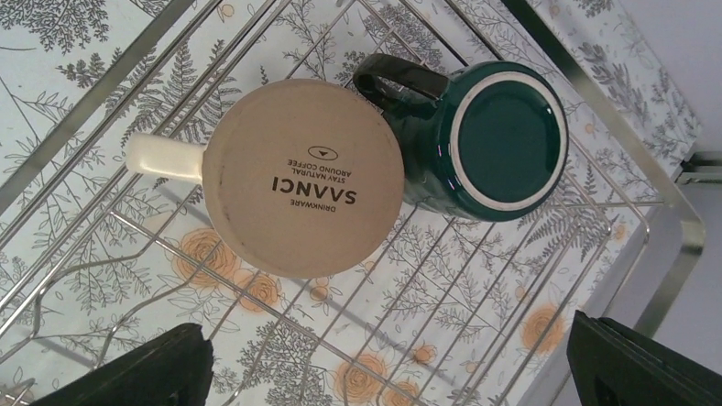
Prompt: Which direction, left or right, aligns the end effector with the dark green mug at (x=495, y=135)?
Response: Right

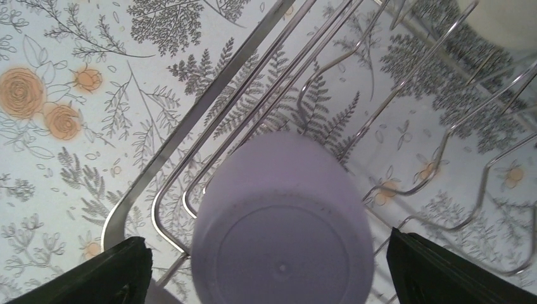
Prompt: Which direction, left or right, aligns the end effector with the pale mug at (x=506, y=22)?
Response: Right

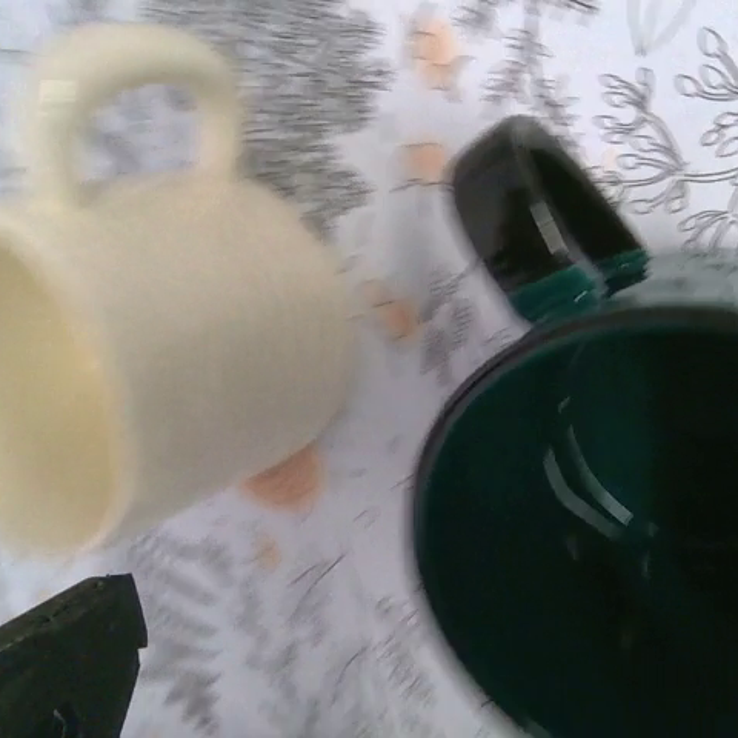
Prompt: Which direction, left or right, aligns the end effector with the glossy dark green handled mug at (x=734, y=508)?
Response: Right

